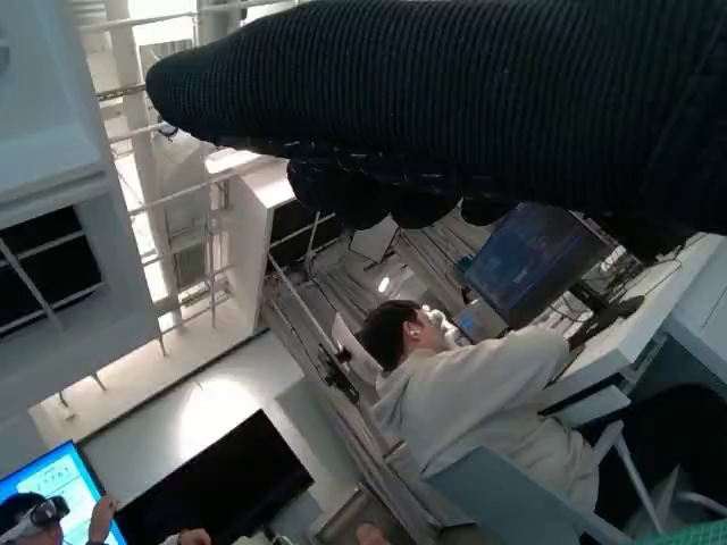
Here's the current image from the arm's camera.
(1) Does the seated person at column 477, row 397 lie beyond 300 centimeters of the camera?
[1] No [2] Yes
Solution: 1
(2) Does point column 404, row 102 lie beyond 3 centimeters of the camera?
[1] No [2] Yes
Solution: 2
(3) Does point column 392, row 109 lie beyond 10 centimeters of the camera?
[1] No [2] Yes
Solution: 1
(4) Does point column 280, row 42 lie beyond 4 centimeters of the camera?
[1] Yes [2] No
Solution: 1
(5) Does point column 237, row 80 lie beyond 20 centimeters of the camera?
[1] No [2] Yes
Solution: 1
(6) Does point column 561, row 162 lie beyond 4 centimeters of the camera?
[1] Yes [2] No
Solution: 1
